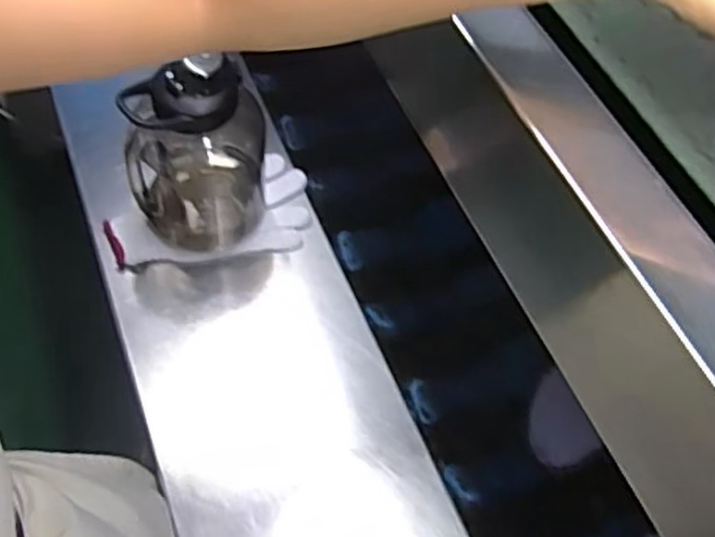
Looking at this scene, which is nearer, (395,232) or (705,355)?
(705,355)

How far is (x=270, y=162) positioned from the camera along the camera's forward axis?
80.5cm

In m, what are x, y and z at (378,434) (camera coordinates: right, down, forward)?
(0.019, 0.156, 0.703)

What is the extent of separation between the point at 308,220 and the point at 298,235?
0.023 m

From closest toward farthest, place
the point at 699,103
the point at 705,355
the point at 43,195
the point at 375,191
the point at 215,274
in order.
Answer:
1. the point at 705,355
2. the point at 699,103
3. the point at 215,274
4. the point at 375,191
5. the point at 43,195

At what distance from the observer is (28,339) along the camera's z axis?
1396mm

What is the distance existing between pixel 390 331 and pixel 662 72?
44.3 cm

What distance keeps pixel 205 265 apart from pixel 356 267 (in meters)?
0.175

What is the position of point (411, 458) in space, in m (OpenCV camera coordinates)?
(0.047, 0.172, 0.684)

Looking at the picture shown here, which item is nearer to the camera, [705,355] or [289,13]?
[705,355]

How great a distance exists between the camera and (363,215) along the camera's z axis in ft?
2.813

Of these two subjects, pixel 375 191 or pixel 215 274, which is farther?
pixel 375 191

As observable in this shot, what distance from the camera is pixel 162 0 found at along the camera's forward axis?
0.296 metres

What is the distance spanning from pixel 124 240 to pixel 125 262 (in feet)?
0.080

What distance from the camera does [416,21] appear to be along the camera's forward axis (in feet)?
1.111

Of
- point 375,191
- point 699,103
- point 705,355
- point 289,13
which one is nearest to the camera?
point 705,355

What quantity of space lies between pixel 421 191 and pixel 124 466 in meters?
0.464

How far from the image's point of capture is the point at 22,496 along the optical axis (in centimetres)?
44.9

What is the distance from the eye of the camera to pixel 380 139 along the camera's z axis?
925 millimetres

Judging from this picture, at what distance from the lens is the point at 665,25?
0.392 metres

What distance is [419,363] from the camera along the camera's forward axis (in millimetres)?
757

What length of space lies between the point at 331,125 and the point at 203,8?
62.5 cm

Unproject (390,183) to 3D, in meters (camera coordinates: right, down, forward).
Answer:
(0.039, -0.104, 0.902)
